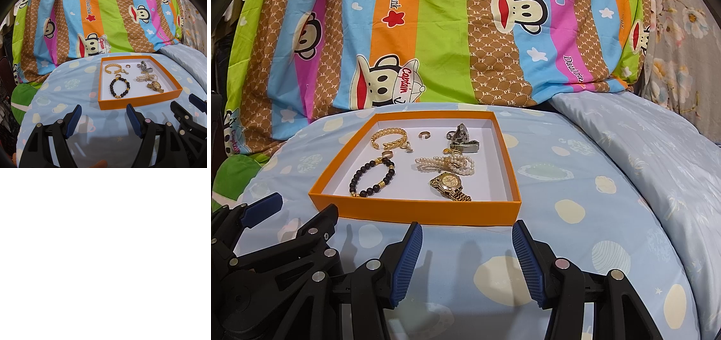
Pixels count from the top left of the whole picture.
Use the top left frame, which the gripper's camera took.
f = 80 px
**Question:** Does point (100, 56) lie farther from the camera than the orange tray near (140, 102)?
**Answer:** yes

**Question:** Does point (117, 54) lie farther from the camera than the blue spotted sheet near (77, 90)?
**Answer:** yes

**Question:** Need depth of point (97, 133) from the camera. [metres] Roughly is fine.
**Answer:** ~0.12m

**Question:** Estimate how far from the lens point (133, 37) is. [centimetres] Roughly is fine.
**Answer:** ~43cm

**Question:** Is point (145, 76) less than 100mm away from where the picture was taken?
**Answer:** no

